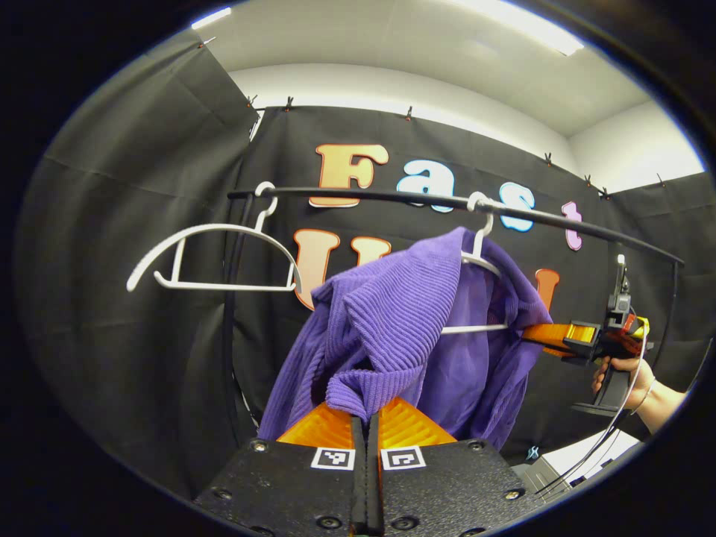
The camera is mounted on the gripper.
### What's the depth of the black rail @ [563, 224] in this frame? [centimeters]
Roughly 23 cm.

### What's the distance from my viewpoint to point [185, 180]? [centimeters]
It's 54 cm away.

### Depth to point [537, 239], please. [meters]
Depth: 0.73 m.

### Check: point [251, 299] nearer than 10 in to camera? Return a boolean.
False

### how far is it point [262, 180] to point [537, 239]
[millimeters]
approx 1089 mm

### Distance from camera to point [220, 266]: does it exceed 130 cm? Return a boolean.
False

